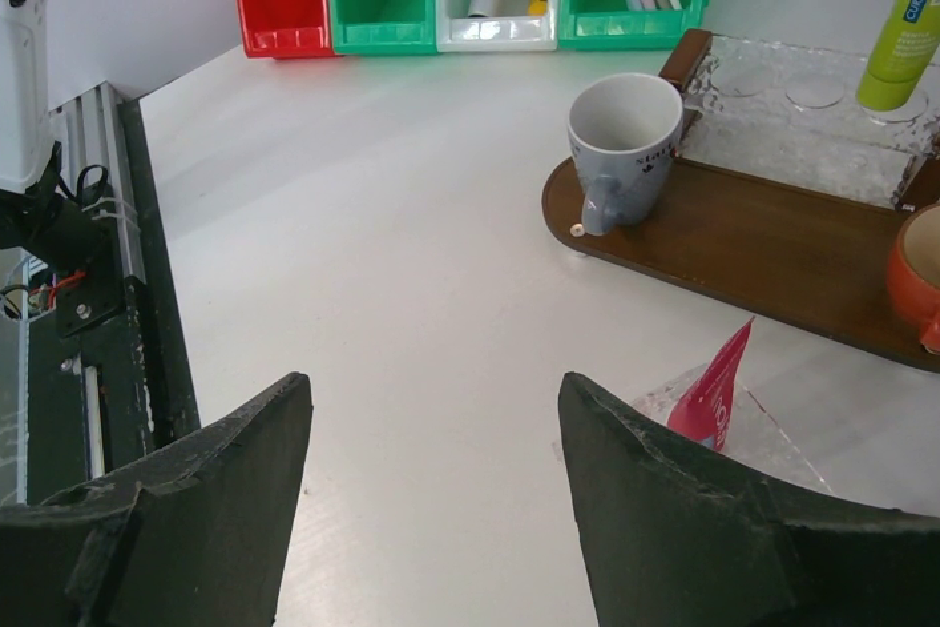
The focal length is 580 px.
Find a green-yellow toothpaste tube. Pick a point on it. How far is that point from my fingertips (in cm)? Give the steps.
Where the fingertips would meet: at (436, 385), depth ≈ 14.9 cm
Green-yellow toothpaste tube: at (900, 49), depth ≈ 32.9 cm
Forward = object depth − fingertip depth = 32.9 − 14.9 = 18.0 cm
Right of the fingertips ≈ 26.8 cm
Down from the fingertips ≈ -17.3 cm
Distance = √(forward² + right² + down²) = √(18.0² + 26.8² + (-17.3)²) = 36.6 cm
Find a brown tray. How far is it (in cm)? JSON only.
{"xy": [775, 246], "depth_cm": 37.8}
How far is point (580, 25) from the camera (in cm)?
51.4
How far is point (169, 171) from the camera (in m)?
0.64
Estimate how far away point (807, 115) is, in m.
0.37
